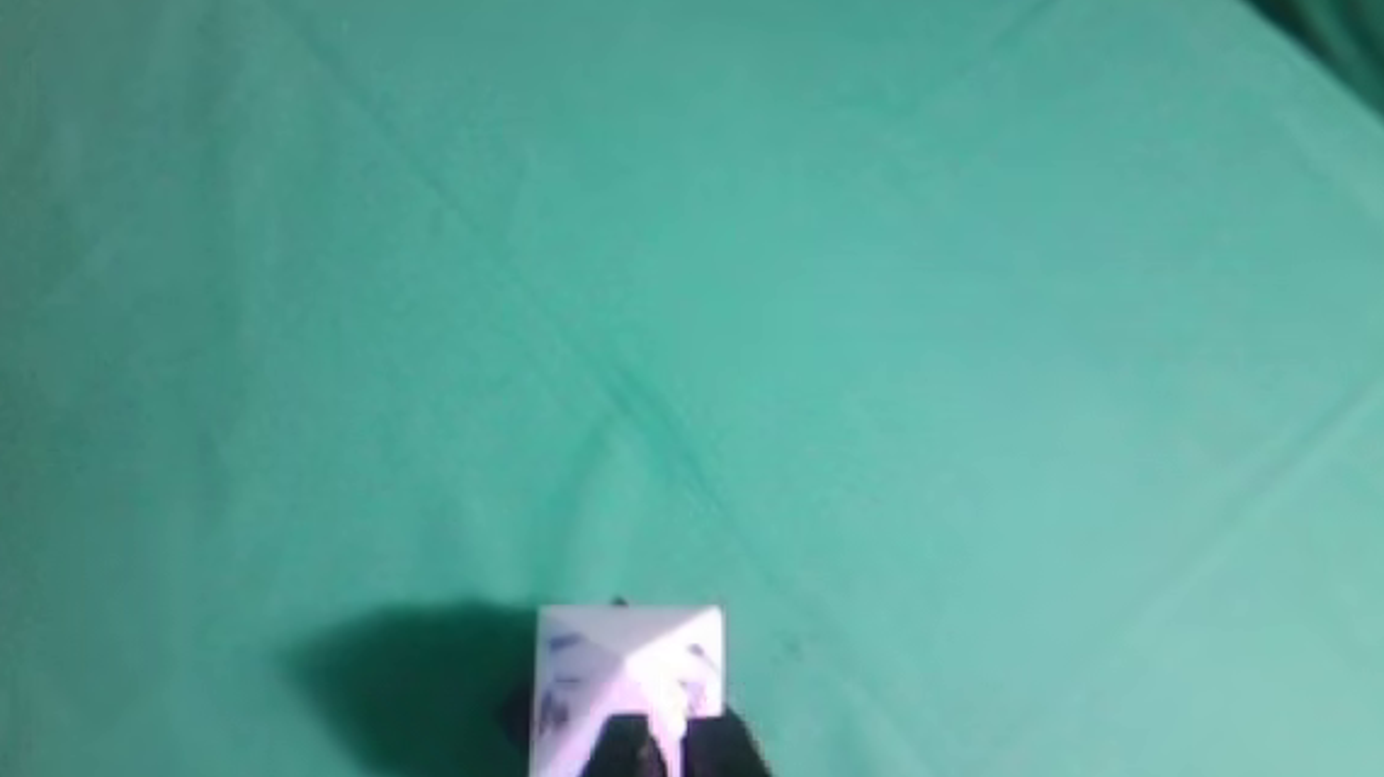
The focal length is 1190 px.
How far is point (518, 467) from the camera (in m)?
0.476
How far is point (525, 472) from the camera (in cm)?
47.6
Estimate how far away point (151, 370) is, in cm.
48.7
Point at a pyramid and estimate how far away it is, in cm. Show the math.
Position in the image: (596, 671)
Edges: (532, 701), (724, 701)
Span in the image = 724 - 532 = 192 px
Real span ~ 6.1 cm
Distance = focal length * real span / span in the image = 1190 * 6.1 / 192 = 37.8 cm
